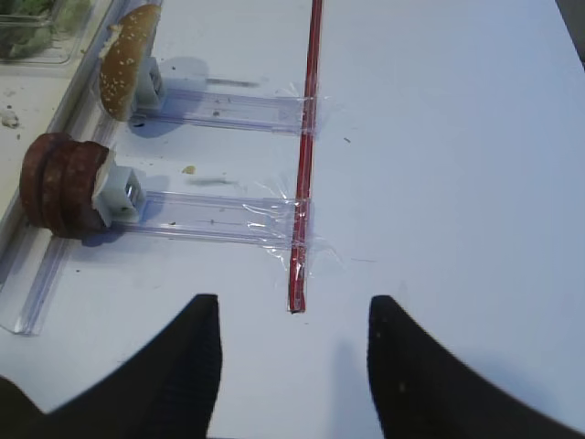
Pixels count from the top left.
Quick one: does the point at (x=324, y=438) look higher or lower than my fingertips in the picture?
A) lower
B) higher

A) lower

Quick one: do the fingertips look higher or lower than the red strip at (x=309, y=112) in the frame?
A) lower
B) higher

A) lower

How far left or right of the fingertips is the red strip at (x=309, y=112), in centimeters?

1.5 centimeters to the right

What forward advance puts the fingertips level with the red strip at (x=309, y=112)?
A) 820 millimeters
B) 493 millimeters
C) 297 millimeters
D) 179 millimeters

C) 297 millimeters

